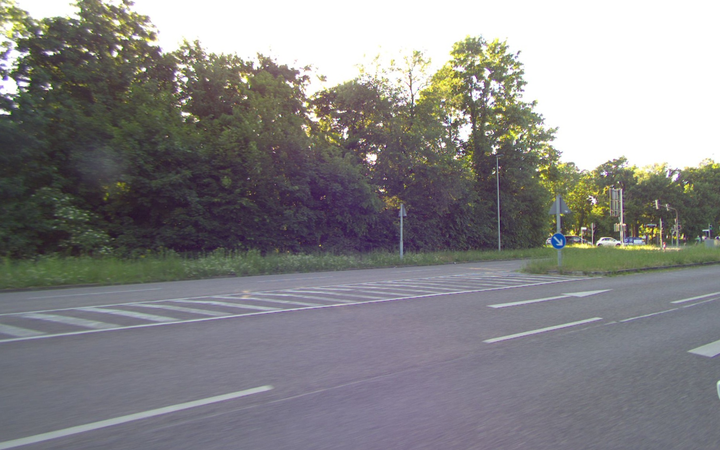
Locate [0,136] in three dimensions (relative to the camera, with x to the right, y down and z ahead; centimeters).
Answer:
(-1717, -406, 1861)

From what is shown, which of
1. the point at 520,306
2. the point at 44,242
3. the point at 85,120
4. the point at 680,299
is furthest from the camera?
the point at 85,120

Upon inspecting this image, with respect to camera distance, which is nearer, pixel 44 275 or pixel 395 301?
pixel 395 301

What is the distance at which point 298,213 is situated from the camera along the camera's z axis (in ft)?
77.0

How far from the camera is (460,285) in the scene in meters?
10.6

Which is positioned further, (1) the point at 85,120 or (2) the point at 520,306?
(1) the point at 85,120

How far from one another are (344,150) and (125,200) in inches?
640

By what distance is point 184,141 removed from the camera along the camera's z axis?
812 inches

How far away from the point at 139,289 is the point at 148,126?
41.5ft

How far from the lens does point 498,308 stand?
24.8 ft

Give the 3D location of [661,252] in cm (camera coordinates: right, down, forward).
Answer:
(1455, 129, 1871)

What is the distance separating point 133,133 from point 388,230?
16.8m

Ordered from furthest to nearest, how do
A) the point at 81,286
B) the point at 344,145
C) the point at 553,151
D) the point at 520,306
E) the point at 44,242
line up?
the point at 553,151 → the point at 344,145 → the point at 44,242 → the point at 81,286 → the point at 520,306

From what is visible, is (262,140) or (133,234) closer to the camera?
(133,234)

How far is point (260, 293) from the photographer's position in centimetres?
909

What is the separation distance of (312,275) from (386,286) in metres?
5.52

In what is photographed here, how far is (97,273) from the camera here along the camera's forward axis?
558 inches

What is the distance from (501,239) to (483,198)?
4818mm

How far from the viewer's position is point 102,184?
21024 millimetres

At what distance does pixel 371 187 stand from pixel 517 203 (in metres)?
18.5

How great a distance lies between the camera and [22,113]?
18.7 m

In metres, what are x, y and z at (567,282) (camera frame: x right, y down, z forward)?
(6.10, 1.61, 11.39)

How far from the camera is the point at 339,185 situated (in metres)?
24.2
